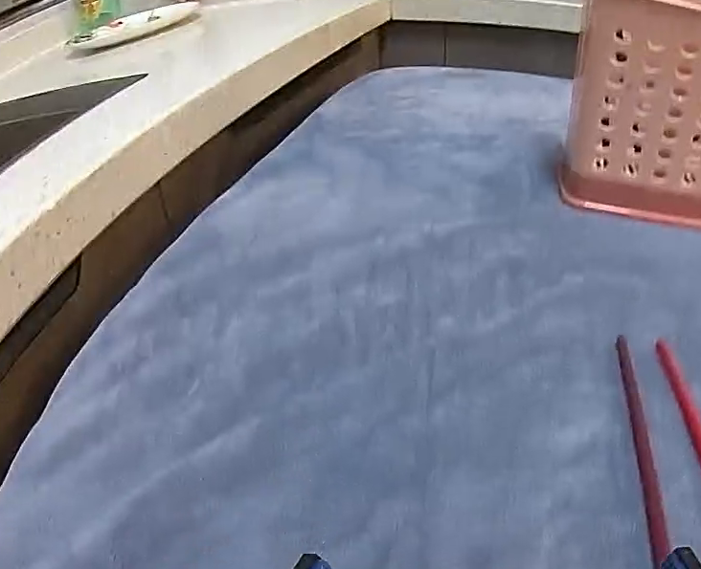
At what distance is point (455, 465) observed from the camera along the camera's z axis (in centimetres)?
21.0

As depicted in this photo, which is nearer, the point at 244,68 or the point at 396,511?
the point at 396,511

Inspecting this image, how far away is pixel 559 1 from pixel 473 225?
54.9cm

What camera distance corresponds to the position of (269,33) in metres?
0.59

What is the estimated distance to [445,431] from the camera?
224 millimetres

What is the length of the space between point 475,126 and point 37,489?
1.313 feet

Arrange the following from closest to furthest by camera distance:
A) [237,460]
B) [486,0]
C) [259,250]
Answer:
[237,460] → [259,250] → [486,0]

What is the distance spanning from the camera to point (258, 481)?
0.21 metres

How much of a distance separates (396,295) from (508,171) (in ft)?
0.51

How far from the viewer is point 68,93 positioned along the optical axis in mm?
551

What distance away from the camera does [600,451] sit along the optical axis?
0.676ft

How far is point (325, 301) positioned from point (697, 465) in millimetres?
189

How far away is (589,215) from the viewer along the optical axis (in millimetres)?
345

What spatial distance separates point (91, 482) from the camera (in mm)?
223

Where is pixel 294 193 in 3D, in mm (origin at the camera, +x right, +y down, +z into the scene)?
(-39, -61, 393)

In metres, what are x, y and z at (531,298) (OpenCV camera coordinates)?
(0.089, 0.006, 0.283)

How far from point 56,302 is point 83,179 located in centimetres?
7.4

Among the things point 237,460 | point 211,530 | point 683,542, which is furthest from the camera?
point 237,460

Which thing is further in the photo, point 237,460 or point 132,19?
point 132,19

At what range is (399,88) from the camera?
560mm

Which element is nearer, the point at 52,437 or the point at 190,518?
the point at 190,518

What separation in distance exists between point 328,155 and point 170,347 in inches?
8.29

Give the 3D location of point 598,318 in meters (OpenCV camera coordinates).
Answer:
(0.119, 0.015, 0.267)
